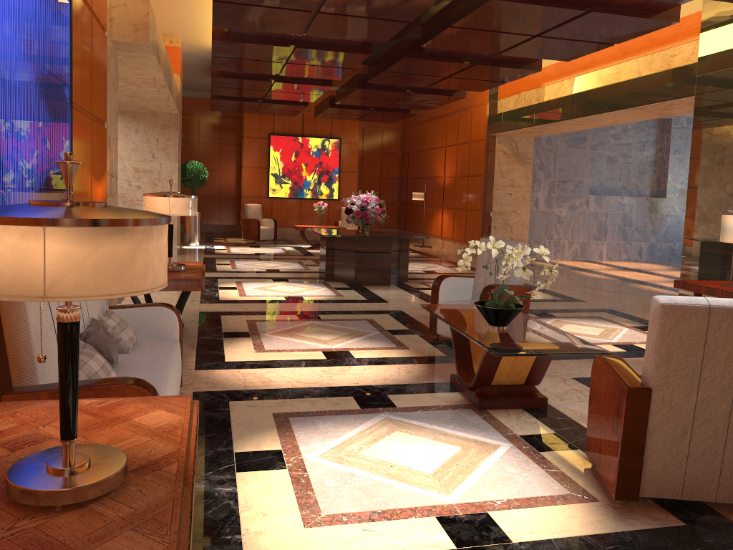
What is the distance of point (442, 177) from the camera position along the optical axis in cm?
1686

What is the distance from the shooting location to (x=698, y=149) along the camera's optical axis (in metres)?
7.95

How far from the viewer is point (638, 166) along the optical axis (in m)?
15.2

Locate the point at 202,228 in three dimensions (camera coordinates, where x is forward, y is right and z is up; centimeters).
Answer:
(1924, -496, 63)

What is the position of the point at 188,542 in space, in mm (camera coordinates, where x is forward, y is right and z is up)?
(1373, -385, -633)

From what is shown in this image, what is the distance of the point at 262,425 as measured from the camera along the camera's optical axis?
11.9ft

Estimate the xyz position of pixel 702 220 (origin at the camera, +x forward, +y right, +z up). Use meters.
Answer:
(7.88, 4.17, 0.36)

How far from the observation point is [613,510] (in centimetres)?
278

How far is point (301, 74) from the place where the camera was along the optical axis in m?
10.6

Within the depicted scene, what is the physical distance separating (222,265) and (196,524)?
8832 millimetres

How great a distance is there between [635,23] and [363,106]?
850 cm

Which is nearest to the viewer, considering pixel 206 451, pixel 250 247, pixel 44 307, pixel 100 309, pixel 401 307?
pixel 44 307

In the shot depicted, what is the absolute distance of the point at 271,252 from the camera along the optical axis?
13792 millimetres

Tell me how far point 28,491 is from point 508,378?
10.6 feet

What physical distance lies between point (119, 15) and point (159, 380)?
14.5ft

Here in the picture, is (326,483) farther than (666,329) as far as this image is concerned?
Yes

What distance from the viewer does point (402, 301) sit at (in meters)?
8.05

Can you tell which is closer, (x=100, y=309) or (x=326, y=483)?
(x=326, y=483)

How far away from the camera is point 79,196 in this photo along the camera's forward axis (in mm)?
4541

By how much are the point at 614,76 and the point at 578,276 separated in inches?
141

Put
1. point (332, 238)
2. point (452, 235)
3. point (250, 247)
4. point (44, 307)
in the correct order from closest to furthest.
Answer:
point (44, 307) < point (332, 238) < point (250, 247) < point (452, 235)

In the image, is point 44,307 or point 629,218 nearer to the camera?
point 44,307

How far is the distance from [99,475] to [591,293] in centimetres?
883
